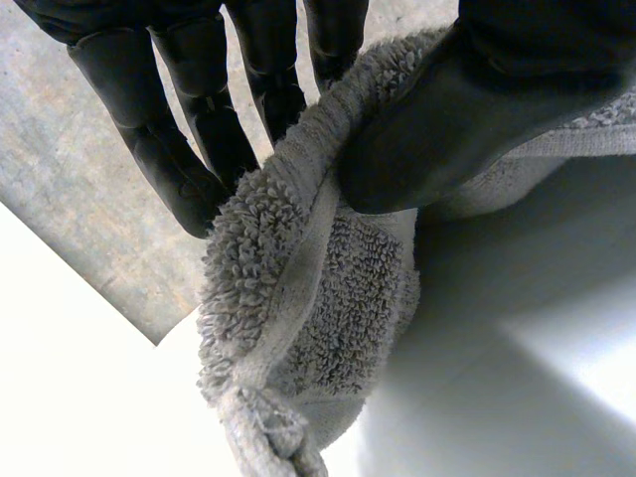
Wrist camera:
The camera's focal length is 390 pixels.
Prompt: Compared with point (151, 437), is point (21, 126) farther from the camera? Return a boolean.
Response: true

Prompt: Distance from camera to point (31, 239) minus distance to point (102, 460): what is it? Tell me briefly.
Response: 188 mm.

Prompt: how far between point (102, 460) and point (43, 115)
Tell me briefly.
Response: Around 512 mm.

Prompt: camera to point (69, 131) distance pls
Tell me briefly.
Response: 616 mm from the camera.

